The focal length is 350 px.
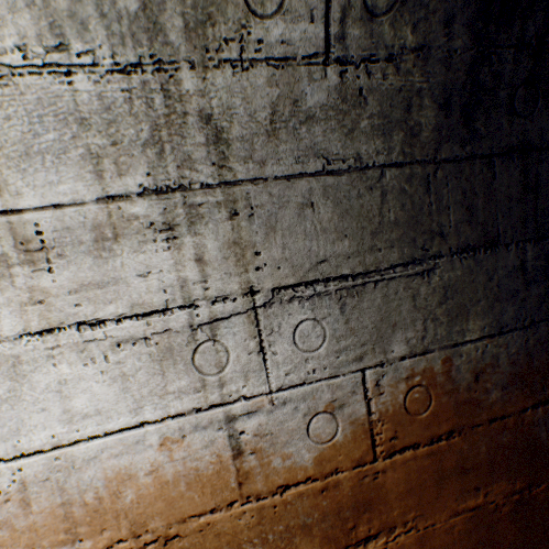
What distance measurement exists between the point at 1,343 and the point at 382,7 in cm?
143

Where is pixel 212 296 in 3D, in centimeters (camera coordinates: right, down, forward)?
(-19, 7, 110)

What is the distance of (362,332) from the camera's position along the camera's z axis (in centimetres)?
120

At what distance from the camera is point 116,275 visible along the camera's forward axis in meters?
1.05

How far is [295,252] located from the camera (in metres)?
1.15

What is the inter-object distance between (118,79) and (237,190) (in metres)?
0.41

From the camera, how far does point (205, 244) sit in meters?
1.09

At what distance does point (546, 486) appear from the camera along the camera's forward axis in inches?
53.4

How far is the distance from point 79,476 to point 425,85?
162 cm

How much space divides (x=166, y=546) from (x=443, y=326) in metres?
1.18

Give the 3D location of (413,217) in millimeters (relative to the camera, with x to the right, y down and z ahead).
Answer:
(488, -197, 1224)

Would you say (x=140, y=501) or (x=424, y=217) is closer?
(x=140, y=501)

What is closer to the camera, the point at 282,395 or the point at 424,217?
the point at 282,395

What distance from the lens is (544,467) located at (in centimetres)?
135

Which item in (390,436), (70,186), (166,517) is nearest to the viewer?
(70,186)

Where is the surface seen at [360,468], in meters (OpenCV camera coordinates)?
(0.31, 0.69, 1.20)

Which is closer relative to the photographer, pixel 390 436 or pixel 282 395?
pixel 282 395

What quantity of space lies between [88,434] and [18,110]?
888 millimetres

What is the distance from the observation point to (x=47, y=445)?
3.32 ft

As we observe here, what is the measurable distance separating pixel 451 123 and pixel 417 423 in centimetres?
106

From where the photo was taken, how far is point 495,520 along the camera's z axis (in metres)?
1.31

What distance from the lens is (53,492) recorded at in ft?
3.33

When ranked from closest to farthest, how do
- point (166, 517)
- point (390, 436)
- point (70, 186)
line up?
point (70, 186)
point (166, 517)
point (390, 436)
